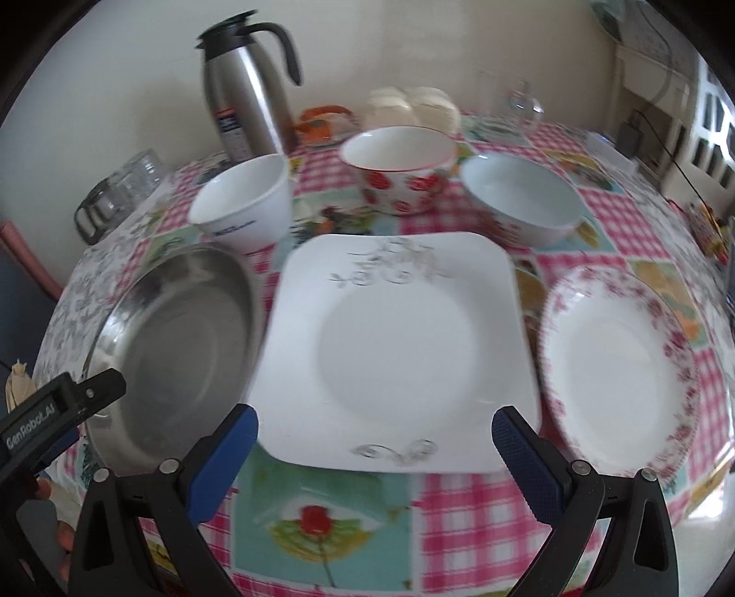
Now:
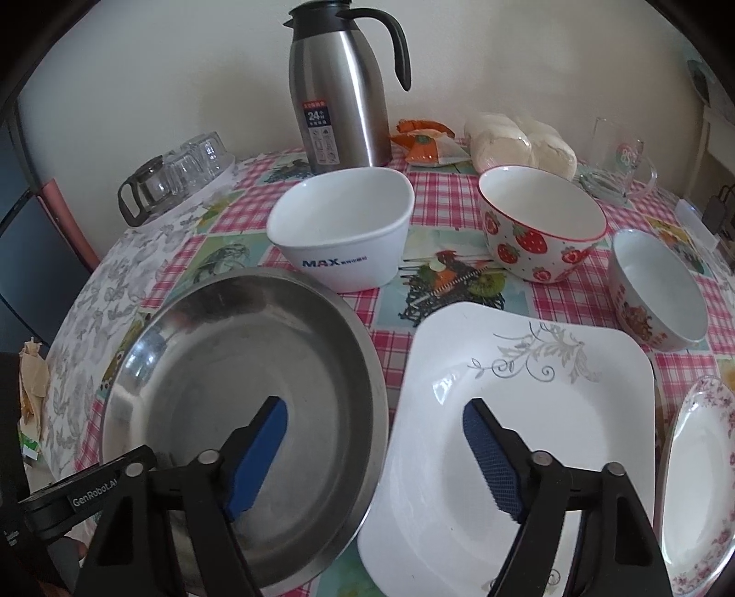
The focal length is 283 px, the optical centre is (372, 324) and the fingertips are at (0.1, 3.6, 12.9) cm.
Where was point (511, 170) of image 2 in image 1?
[376, 131]
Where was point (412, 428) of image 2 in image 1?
[285, 333]
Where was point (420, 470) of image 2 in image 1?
[294, 363]
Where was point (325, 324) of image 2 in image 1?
[235, 275]
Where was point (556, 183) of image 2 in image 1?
[410, 131]
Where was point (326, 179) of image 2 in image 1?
[232, 171]
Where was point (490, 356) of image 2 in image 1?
[348, 270]
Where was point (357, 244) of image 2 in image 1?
[246, 211]
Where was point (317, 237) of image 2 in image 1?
[220, 212]
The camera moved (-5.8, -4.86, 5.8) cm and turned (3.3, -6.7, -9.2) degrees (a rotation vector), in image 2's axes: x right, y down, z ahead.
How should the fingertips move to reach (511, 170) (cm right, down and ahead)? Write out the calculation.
Same point in image 1: (376, 131)
Lens distortion: too large to triangulate
Depth ≈ 20.6 cm
Right of the camera ≈ 12.6 cm
Down from the camera ≈ -14.0 cm
Offset = (right, down, depth) - fingertips = (12.6, -14.0, 20.6) - (0.1, 3.6, 12.9) = (12.5, -17.6, 7.7) cm
Would the fingertips close on that exact spot? no
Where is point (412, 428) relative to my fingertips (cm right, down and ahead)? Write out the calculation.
Same point in image 1: (285, 333)
Lens distortion: small
With the camera's turn undone = (285, 333) rotated by (-3.3, 6.7, 9.2) degrees = (318, 338)
Parallax in x = 318 - 412 = -94 px
Pixels from centre = 318 - 372 = -54 px
Depth = (focal length · move right - pixels from centre · move ahead) / parallax = (283 · (-5.8) - (-54) · 5.8) / (-94) = (-1641.4 - (-313.2)) / (-94) = -1328.2 / (-94) = 14.1 cm
Right of the camera ≈ 2.1 cm
Down from the camera ≈ 5.5 cm
Offset = (right, down, depth) - fingertips = (2.1, 5.5, 14.1) - (0.1, 3.6, 12.9) = (2.0, 1.9, 1.2) cm
Would the fingertips close on that exact spot? no
